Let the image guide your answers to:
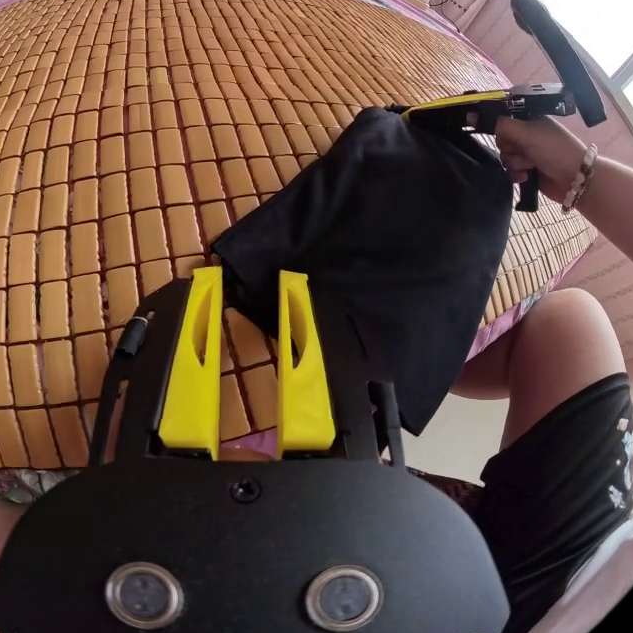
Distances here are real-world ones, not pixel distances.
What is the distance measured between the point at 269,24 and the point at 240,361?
482mm

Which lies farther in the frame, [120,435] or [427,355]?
[427,355]

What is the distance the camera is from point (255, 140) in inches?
8.21

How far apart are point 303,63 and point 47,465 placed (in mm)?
484

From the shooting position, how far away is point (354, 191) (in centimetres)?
20.9

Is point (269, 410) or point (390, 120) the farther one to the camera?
point (390, 120)

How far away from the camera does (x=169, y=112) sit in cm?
17.9

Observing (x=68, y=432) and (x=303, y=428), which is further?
(x=68, y=432)

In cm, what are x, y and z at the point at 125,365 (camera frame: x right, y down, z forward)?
(-5.5, 1.6, 6.9)

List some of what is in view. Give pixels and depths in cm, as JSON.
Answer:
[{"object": "bamboo mat", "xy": [73, 129], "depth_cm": 13.9}]

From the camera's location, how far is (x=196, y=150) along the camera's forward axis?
18.3 centimetres

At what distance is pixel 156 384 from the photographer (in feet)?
0.223

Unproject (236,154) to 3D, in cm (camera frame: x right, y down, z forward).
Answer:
(-6.2, -13.2, 19.7)

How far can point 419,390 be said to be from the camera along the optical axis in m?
0.209

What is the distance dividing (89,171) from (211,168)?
9.8cm

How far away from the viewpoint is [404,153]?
232 mm

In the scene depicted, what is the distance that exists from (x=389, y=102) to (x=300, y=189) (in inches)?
9.84

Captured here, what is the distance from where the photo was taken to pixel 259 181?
0.200 metres
